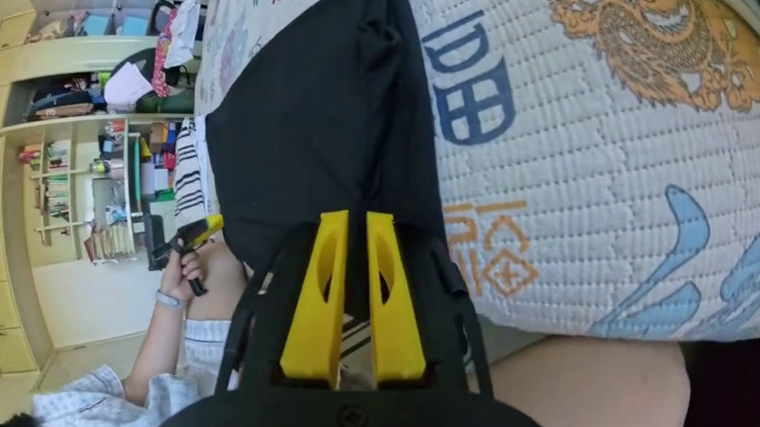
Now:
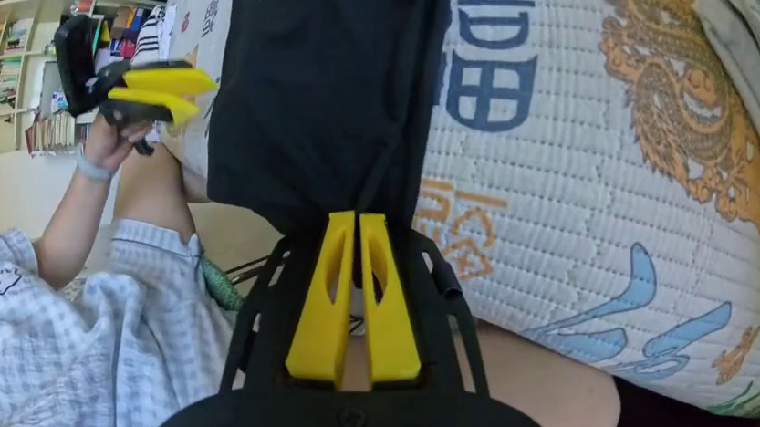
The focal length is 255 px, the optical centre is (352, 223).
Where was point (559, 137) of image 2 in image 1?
[551, 119]
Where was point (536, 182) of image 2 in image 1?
[546, 171]
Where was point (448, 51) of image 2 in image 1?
[429, 87]
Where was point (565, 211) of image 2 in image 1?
[584, 186]
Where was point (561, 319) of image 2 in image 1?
[624, 299]
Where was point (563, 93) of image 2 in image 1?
[538, 78]
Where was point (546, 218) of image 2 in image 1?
[570, 201]
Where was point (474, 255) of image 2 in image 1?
[515, 264]
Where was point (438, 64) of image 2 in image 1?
[426, 102]
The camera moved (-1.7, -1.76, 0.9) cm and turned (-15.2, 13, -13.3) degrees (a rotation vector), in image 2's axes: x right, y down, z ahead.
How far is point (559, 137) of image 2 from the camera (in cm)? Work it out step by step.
In image 1: (551, 119)
Lens distortion: too large to triangulate
Depth by eye ≈ 11.7 cm
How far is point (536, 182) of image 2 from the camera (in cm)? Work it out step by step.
In image 1: (546, 171)
Lens distortion: too large to triangulate
Depth by eye ≈ 13.0 cm
